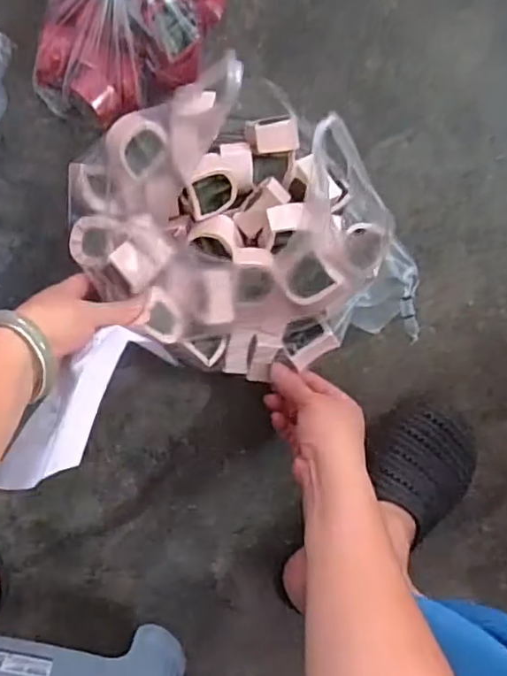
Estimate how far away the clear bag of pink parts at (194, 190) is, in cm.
53.7
